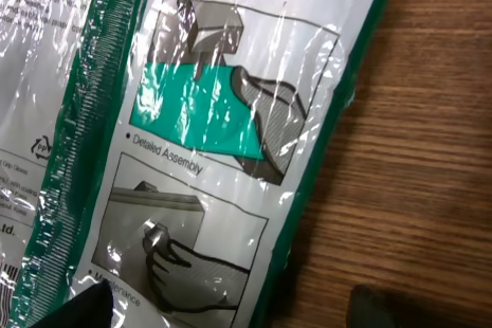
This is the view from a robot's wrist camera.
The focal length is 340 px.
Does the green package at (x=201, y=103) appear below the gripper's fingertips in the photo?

No.

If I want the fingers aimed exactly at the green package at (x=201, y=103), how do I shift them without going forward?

8mm left; 50mm up.

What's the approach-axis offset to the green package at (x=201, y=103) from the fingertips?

21mm.

